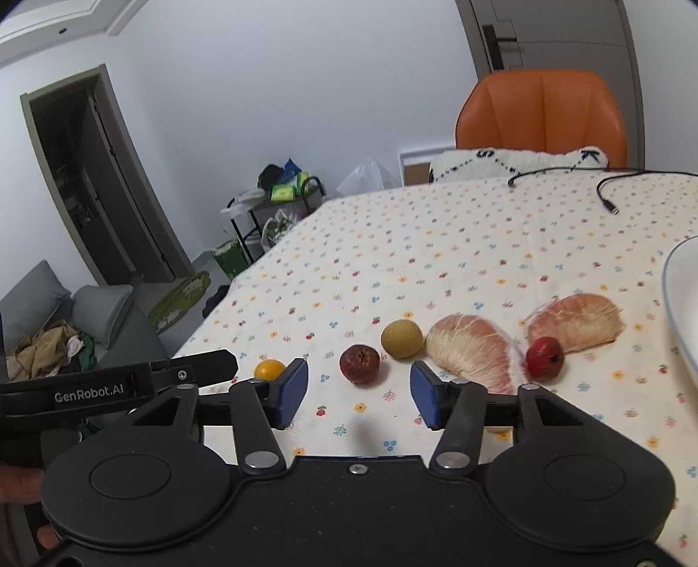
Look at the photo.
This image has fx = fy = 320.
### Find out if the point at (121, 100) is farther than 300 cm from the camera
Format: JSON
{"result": false}

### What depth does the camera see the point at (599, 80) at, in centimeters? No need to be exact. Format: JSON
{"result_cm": 51}

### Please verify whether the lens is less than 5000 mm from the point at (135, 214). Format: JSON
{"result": true}

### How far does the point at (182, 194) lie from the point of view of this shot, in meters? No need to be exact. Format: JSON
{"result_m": 2.32}

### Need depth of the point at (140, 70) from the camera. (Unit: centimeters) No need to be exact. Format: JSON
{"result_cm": 167}

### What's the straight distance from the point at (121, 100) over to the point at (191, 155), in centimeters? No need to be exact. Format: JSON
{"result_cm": 88}

